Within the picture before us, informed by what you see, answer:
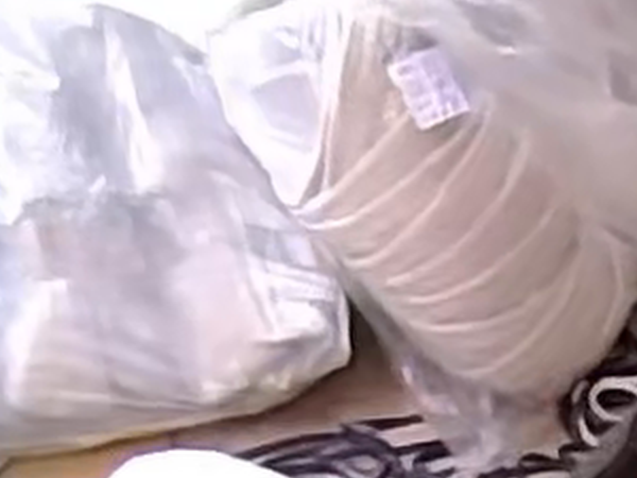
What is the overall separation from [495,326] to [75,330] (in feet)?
1.01

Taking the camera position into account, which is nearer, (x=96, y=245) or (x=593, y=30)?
(x=96, y=245)

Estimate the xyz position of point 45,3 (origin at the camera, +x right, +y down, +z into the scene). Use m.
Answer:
(-0.226, -0.195, 1.166)

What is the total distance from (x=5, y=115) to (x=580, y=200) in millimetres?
449

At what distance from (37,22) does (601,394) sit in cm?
53.3

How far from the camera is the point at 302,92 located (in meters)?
1.04

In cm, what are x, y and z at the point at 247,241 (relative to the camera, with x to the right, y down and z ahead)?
(-5.5, 0.2, 109.2)

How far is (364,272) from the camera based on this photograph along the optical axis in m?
1.02

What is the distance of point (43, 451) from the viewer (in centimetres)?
107.6

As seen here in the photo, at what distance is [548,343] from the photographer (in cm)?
102.7

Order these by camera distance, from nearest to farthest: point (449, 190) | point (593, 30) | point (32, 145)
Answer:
point (449, 190) < point (32, 145) < point (593, 30)

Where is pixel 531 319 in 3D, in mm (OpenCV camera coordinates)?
(150, 57, 1010)

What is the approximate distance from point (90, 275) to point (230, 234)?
4.41 inches

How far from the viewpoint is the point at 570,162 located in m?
1.03

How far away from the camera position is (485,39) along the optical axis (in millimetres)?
1057

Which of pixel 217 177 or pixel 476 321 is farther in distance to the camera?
pixel 217 177

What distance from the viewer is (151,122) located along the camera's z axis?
1.12m

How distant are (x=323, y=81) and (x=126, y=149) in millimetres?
180

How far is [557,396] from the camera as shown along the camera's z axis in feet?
3.46

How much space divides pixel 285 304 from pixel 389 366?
9.6 centimetres

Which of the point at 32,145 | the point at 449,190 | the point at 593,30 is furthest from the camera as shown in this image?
the point at 593,30

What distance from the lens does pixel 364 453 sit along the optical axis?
3.434 feet
